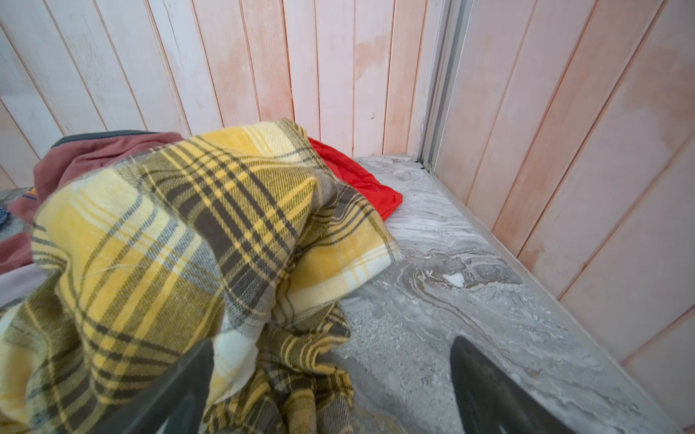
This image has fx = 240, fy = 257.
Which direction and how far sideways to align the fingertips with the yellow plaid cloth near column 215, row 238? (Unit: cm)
The TCP must translate sideways to align with the yellow plaid cloth near column 215, row 238, by 5.6cm left.
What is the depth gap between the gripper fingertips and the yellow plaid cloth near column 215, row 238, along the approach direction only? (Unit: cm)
The forward offset of the yellow plaid cloth near column 215, row 238 from the gripper's fingertips along the approach axis is 4.0cm.
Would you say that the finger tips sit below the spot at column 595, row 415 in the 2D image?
No.
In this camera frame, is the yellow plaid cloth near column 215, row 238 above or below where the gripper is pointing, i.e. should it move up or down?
For pointing at the yellow plaid cloth near column 215, row 238, the required shift in the wrist image is up.
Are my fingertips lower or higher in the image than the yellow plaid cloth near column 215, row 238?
The fingertips are lower in the image.
